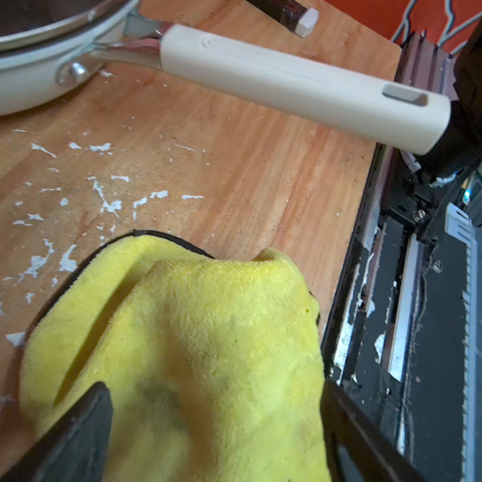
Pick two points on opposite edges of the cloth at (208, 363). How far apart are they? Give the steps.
Actual span ≈ 16.6 cm
Edges: (22, 365), (322, 363)
Span in pixels = √((322 − 22)² + (365 − 363)²) = 300 px
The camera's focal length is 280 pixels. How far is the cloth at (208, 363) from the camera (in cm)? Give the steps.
Distance = focal length × actual span ÷ span in pixels = 280 × 16.6 ÷ 300 = 15.5 cm
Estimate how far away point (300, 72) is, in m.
0.164
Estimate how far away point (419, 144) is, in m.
0.150
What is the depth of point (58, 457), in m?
0.066
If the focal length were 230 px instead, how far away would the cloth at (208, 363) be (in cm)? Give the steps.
Distance = focal length × actual span ÷ span in pixels = 230 × 16.6 ÷ 300 = 12.7 cm
